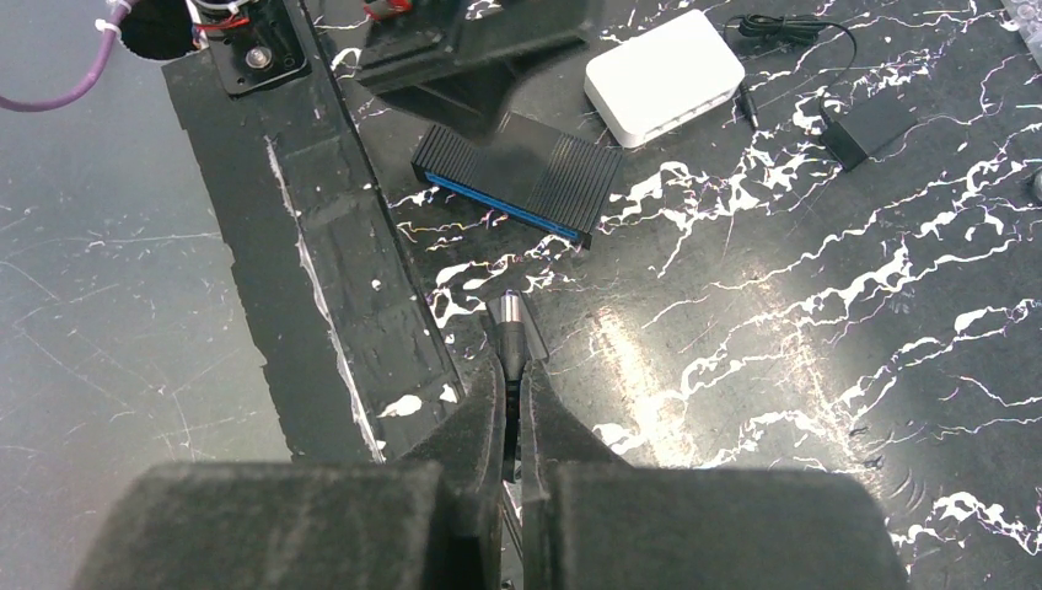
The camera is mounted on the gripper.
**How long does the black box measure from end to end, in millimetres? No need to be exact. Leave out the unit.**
138

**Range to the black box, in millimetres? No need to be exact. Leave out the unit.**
391

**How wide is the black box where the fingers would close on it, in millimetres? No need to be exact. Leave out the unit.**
73

